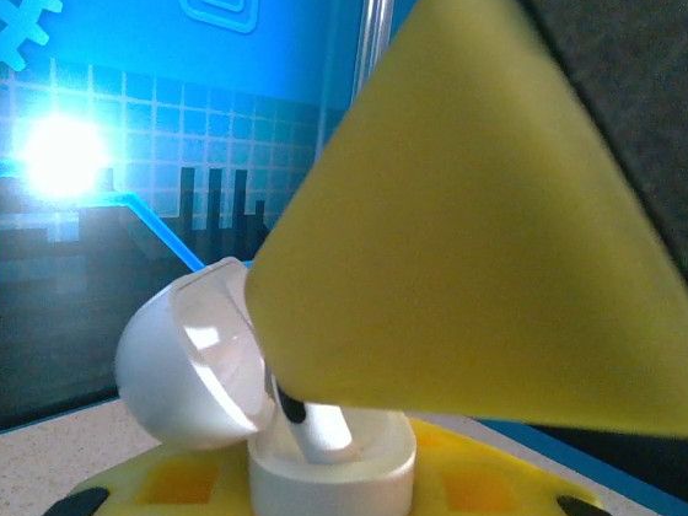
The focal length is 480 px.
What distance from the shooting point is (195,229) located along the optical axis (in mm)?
656

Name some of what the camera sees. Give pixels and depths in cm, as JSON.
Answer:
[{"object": "white charging case", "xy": [331, 495], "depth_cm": 5.1}]

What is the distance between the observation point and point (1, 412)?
52.4 centimetres

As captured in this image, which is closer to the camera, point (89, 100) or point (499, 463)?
point (499, 463)

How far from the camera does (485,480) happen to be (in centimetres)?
6.6

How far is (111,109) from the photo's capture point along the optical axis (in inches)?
21.16

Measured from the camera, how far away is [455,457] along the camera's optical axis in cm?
7.0

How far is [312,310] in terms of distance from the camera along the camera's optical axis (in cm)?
4.5

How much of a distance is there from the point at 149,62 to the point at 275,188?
10.02 inches

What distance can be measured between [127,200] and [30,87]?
6.11 inches

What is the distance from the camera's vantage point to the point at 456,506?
0.067 m

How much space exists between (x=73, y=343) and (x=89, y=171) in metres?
0.210

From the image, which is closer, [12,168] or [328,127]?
[12,168]

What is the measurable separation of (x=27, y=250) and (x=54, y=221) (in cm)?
4.1

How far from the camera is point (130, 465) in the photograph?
6.7cm

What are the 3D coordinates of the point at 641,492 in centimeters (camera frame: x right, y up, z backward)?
(35.3, -27.7, -57.0)

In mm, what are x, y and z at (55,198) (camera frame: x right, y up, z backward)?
(-320, 66, -516)

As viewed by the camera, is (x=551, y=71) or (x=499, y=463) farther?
(x=499, y=463)
